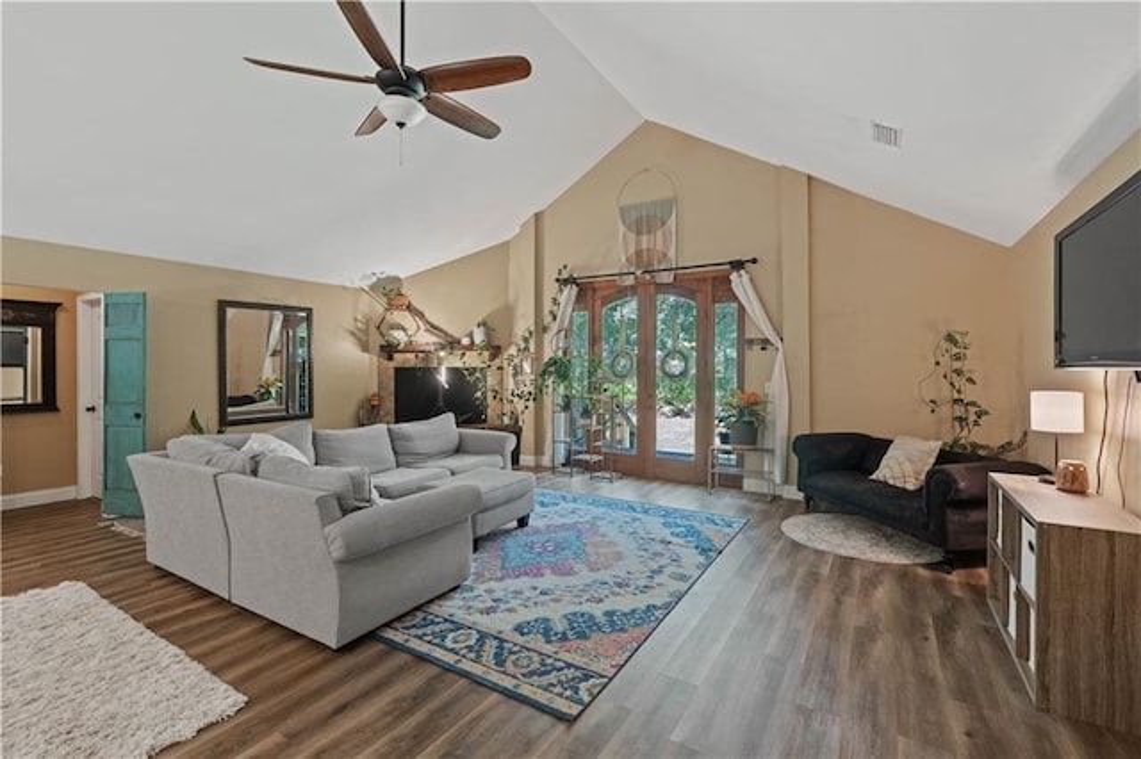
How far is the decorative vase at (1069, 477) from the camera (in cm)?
254.5
